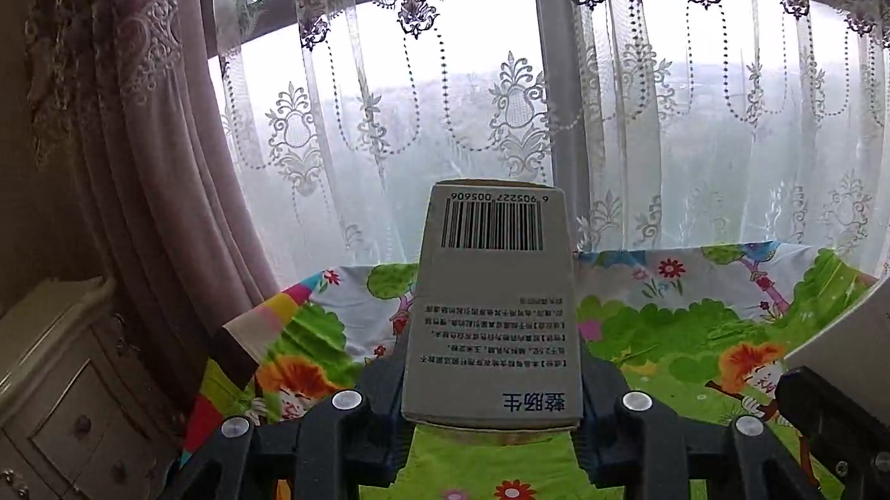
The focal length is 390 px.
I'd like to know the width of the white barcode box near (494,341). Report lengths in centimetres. Side to side, the width of the white barcode box near (494,341) is about 3.9 centimetres.
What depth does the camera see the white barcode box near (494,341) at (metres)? Measured from the camera, the white barcode box near (494,341) is 0.086 metres away.
